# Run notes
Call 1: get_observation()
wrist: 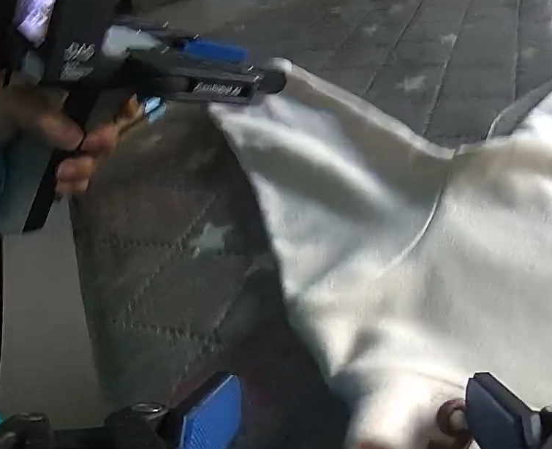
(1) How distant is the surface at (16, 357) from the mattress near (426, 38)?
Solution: distance from the mattress near (426, 38) to the surface at (16, 357) is roughly 150.2 centimeters
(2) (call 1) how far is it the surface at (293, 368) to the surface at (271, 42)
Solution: Straight-line distance, the surface at (293, 368) to the surface at (271, 42): 41.7 centimeters.
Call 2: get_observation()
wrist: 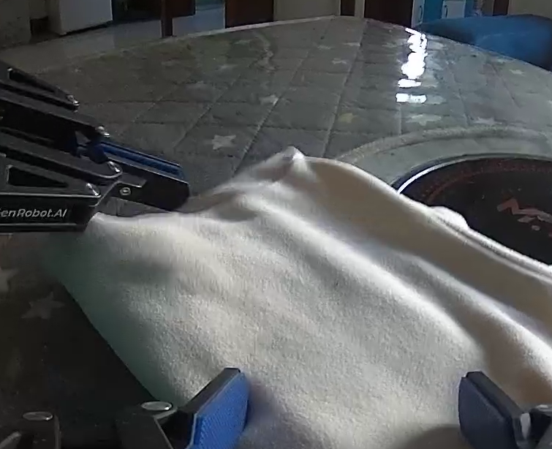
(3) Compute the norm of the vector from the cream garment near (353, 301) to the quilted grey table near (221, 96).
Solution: The straight-line distance between the cream garment near (353, 301) and the quilted grey table near (221, 96) is 32.4 centimeters.
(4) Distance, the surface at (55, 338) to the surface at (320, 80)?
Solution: The 3D distance between the surface at (55, 338) and the surface at (320, 80) comes to 38.9 centimeters.
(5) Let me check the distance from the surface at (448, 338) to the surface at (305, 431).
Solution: The 3D distance between the surface at (448, 338) and the surface at (305, 431) comes to 6.7 centimeters.
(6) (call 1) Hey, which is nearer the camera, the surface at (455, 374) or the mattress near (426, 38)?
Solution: In the comparison between the surface at (455, 374) and the mattress near (426, 38), the closer to the camera is the surface at (455, 374).
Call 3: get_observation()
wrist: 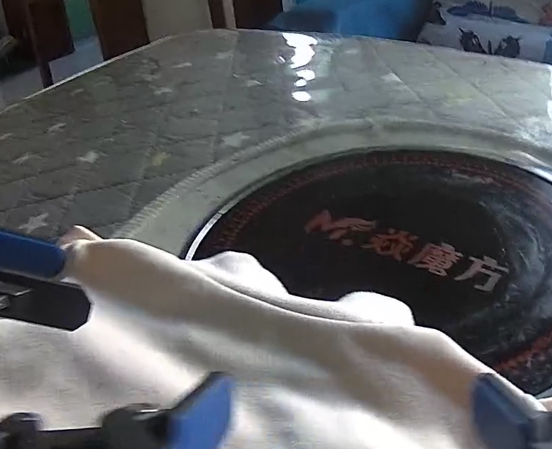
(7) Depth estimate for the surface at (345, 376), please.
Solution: Looking through the camera, the surface at (345, 376) is about 18.5 centimeters away.
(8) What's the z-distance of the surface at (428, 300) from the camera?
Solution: From the viewpoint of this photo, the surface at (428, 300) is 23.9 centimeters away.
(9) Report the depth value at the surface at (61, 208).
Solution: In camera coordinates, the surface at (61, 208) has a depth of 37.3 centimeters.
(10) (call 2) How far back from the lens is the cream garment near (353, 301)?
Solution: In camera coordinates, the cream garment near (353, 301) has a depth of 20.4 centimeters.
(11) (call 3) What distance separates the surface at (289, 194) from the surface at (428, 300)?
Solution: The straight-line distance between the surface at (289, 194) and the surface at (428, 300) is 12.9 centimeters.
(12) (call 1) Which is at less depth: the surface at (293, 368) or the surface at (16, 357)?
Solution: The nearer to the camera, of the surface at (293, 368) and the surface at (16, 357), is the surface at (293, 368).
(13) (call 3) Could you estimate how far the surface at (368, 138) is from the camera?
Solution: The distance from the camera to the surface at (368, 138) is 38.9 centimeters.
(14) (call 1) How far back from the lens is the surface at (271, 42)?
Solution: Judging by eye, the surface at (271, 42) is 54.5 centimeters from the camera.
